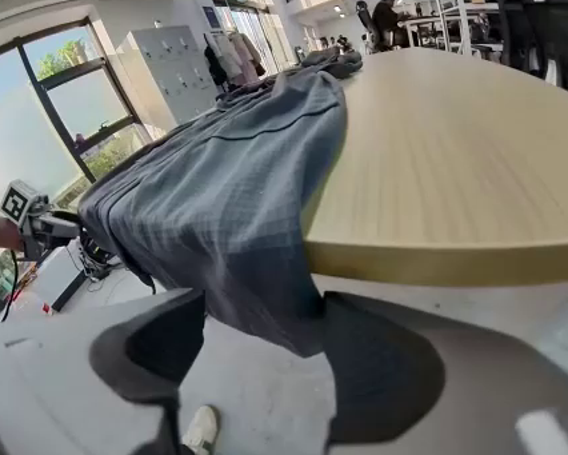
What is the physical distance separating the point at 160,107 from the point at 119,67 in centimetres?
81.8

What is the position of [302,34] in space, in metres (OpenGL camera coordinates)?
(0.767, 6.173, -4.748)

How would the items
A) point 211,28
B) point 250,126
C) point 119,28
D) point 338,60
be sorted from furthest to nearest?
point 211,28, point 119,28, point 338,60, point 250,126

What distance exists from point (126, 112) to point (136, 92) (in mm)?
351

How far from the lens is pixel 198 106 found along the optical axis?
2.014 metres

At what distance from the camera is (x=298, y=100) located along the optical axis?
208 millimetres

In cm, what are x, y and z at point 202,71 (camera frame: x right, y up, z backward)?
(-102.5, 197.9, -196.0)

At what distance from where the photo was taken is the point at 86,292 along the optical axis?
4.285 ft

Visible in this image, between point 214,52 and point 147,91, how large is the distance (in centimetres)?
146.7

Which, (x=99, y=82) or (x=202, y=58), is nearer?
(x=99, y=82)

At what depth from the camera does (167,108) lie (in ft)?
5.569

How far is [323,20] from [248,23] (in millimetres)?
3131

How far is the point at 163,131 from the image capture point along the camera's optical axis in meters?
1.966

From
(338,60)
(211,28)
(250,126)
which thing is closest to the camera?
(250,126)

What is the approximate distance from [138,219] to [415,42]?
4.051 meters

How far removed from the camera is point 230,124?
0.651 ft

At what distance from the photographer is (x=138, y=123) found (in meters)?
1.960

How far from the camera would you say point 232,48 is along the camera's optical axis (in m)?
2.359

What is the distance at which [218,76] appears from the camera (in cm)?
250.1

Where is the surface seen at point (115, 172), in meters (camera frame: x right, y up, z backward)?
(-0.374, 0.111, -0.346)

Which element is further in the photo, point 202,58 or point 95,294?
point 202,58

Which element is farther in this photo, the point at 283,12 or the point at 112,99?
the point at 283,12

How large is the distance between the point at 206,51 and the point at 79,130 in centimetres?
219.2
